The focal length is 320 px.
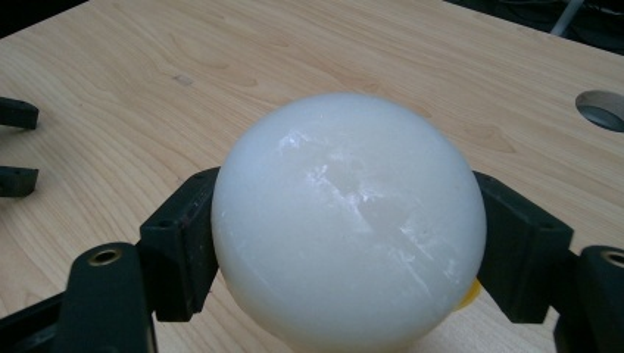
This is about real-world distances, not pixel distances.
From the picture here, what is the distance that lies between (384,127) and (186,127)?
0.229 meters

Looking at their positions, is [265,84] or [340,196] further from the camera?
[265,84]

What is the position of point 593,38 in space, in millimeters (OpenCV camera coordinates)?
(1250, -608, 1409)

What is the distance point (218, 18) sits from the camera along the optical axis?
366 mm

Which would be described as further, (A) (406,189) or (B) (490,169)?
(B) (490,169)

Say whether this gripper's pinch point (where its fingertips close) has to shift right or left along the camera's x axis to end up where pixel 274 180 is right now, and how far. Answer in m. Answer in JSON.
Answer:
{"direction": "left", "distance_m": 0.017}

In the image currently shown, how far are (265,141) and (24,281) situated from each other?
21.9 cm

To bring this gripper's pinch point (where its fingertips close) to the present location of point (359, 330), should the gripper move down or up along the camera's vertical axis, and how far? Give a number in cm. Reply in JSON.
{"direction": "down", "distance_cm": 2.4}

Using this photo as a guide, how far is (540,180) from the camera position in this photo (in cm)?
22.3

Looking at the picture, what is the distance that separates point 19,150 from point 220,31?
21.5 cm

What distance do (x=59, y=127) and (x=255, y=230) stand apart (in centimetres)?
29.8

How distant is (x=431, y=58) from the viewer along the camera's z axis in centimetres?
30.8

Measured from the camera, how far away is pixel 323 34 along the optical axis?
337mm

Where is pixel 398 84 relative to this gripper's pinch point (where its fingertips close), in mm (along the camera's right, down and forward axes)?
(69, -89, 175)

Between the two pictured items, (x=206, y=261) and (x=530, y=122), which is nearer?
(x=206, y=261)

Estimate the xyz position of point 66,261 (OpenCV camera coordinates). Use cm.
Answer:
(-15.7, 5.4, 20.3)

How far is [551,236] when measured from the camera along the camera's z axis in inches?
2.62

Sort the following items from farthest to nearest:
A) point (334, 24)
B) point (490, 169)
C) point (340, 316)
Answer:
point (334, 24)
point (490, 169)
point (340, 316)

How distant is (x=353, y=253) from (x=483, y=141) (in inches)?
8.79

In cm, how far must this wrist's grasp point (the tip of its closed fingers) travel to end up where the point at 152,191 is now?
17.2

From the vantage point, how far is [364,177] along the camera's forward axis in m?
0.069

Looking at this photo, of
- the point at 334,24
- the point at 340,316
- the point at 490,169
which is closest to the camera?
the point at 340,316

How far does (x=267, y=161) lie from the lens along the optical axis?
0.073 m

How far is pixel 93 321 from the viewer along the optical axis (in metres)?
0.049

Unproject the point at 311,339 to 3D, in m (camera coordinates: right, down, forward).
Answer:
(0.000, 0.033, 0.064)

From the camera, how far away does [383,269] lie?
2.49 inches

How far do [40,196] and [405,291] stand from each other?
10.90 inches
